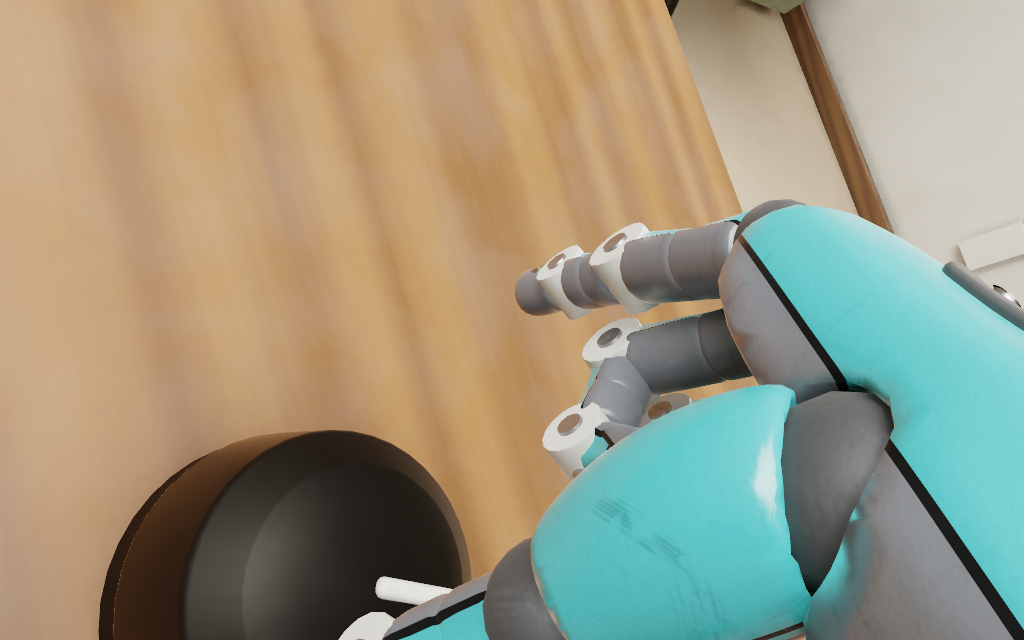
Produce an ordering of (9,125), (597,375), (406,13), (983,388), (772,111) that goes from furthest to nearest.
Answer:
(772,111) → (406,13) → (9,125) → (597,375) → (983,388)

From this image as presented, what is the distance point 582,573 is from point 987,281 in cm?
343.4

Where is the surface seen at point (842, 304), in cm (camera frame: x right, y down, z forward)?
(2.9, -0.1, 6.5)

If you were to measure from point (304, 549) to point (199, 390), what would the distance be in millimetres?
74

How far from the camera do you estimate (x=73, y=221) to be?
0.21m

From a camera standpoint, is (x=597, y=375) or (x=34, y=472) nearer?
(x=597, y=375)

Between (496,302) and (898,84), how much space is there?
3316 millimetres

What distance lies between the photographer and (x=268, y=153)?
0.26 meters

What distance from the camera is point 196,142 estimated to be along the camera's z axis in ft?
0.79

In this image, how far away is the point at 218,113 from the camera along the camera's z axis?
9.76 inches

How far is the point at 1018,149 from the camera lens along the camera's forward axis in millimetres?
2803

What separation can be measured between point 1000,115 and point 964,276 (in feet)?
11.16

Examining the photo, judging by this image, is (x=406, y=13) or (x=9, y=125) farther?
(x=406, y=13)

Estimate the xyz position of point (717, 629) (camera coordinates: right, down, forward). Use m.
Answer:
(0.016, 0.024, 0.057)

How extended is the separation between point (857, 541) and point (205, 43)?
0.866 ft

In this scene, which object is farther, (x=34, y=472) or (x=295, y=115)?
(x=295, y=115)

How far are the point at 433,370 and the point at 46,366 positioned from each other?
0.411ft

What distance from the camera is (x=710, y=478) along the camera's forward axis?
0.06 metres

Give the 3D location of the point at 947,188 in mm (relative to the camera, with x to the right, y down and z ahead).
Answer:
(1757, -531, 2980)

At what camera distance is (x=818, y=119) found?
317.6cm

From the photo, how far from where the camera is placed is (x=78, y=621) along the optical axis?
0.18 metres

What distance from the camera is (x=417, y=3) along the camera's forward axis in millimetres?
335

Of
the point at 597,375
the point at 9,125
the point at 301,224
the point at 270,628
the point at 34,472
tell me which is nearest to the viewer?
the point at 597,375
